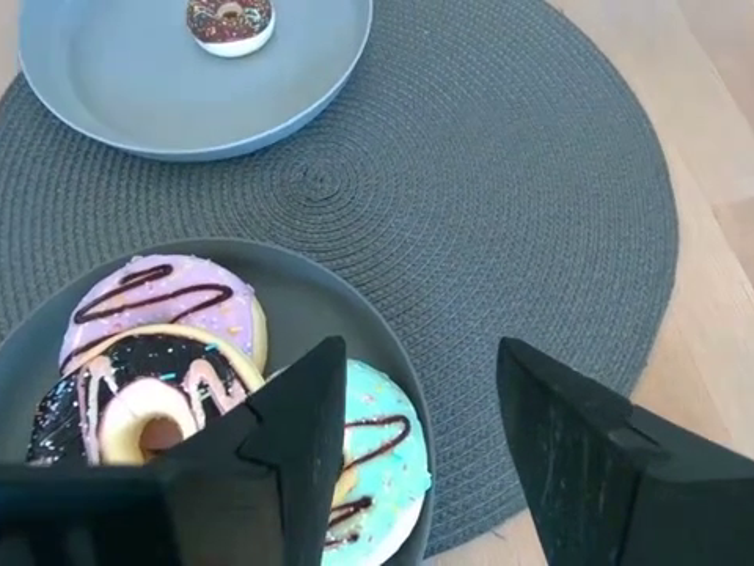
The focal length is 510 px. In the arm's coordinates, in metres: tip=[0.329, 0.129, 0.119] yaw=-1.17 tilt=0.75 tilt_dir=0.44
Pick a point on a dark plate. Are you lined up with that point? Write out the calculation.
Dark plate: pixel (349, 307)
Going straight down, the gripper lands at: (415, 423)
Error right in the picture ≈ -0.028 m
Error up in the picture ≈ 0.054 m
Picture right, in the arm's axes = (cos(yaw), sin(yaw)) = (cos(-1.17), sin(-1.17)) = (0.390, -0.921)
Picture up, in the arm's axes = (-sin(yaw), cos(yaw)) = (0.921, 0.390)
Move = error right · picture right + error up · picture up = -0.028 · (0.390, -0.921) + 0.054 · (0.921, 0.390) = (0.039, 0.047) m
New position = tip + move = (0.329, 0.129) + (0.039, 0.047) = (0.368, 0.176) m
Length of the move = √(0.039² + 0.047²) = 0.061 m
Lined up (within 0.02 m)? 0.061 ≥ 0.02, so no
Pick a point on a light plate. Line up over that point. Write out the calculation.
Light plate: pixel (131, 95)
Going straight down, the gripper lands at: (415, 423)
Error right in the picture ≈ -0.151 m
Error up in the picture ≈ 0.176 m
Picture right, in the arm's axes = (cos(yaw), sin(yaw)) = (cos(-1.17), sin(-1.17)) = (0.390, -0.921)
Picture up, in the arm's axes = (-sin(yaw), cos(yaw)) = (0.921, 0.390)
Move = error right · picture right + error up · picture up = -0.151 · (0.390, -0.921) + 0.176 · (0.921, 0.390) = (0.103, 0.208) m
New position = tip + move = (0.329, 0.129) + (0.103, 0.208) = (0.432, 0.337) m
Length of the move = √(0.103² + 0.208²) = 0.232 m
Lined up already (within 0.02 m)? 0.232 ≥ 0.02, so no
